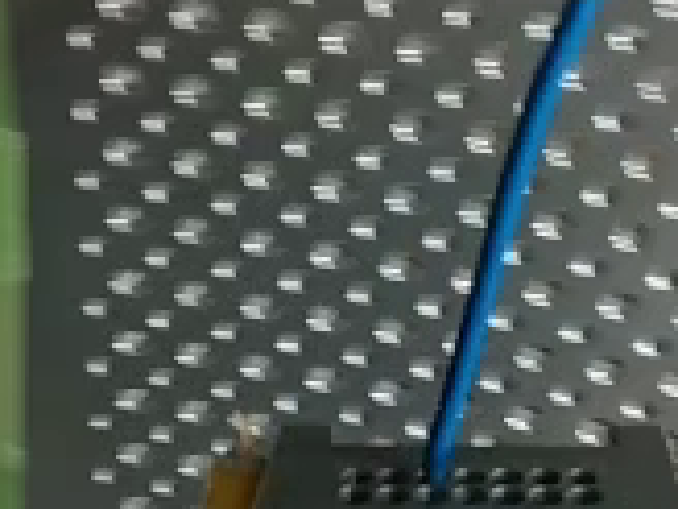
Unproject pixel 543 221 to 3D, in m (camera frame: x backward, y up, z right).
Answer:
(-0.319, 0.009, 0.053)

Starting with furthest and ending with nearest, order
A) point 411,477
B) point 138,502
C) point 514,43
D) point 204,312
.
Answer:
point 138,502 > point 204,312 > point 514,43 > point 411,477

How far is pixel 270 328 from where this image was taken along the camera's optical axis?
1.171ft

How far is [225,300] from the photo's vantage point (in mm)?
357

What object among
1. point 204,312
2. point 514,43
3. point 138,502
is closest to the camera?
point 514,43

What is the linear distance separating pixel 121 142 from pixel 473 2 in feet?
0.355

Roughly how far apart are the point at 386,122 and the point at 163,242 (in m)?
0.077

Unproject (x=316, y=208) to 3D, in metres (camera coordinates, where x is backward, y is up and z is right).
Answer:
(-0.337, 0.012, -0.006)

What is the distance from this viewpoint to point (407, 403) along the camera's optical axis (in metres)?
0.353

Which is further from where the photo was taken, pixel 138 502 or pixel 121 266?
pixel 138 502

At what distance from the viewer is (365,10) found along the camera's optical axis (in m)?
0.310

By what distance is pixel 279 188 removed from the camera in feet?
1.108

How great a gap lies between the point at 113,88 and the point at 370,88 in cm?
7.1

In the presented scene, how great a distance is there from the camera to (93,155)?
0.351 m

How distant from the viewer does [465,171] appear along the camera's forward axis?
31.9 centimetres

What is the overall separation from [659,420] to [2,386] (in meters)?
0.202

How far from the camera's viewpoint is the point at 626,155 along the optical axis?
30.4 centimetres

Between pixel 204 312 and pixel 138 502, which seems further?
pixel 138 502

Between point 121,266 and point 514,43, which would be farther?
point 121,266

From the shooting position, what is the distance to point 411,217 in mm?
329

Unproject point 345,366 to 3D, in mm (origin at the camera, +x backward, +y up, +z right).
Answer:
(-355, -32, 2)
